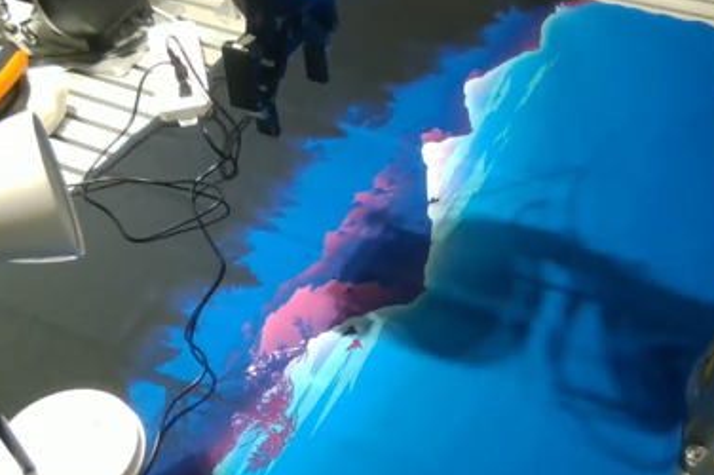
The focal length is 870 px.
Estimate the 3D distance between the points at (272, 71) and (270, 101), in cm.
2.7
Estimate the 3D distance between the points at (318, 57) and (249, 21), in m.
0.115
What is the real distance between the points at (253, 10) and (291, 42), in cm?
4.8
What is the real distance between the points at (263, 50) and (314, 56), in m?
0.100
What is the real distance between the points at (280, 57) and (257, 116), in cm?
6.0
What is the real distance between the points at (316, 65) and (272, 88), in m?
0.094
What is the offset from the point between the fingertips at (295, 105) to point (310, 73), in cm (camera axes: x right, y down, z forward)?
1.2, -3.6, 2.2
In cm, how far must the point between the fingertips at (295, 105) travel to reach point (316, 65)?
4.7
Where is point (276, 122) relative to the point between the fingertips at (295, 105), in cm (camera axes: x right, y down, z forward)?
-1.2, 2.4, -4.1
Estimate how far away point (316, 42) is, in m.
0.827
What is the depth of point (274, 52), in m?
0.755
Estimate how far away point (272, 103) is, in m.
0.778
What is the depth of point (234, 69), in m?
0.736
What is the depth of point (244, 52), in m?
0.719
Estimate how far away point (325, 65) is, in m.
0.842
